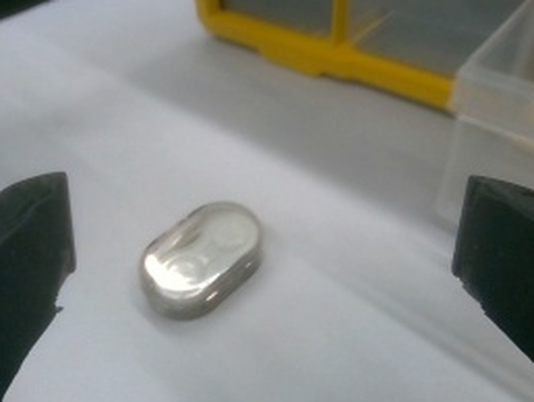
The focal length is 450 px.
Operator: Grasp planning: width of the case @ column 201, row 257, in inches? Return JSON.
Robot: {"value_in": 1.6}
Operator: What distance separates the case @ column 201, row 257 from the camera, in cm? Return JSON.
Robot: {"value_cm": 20.6}
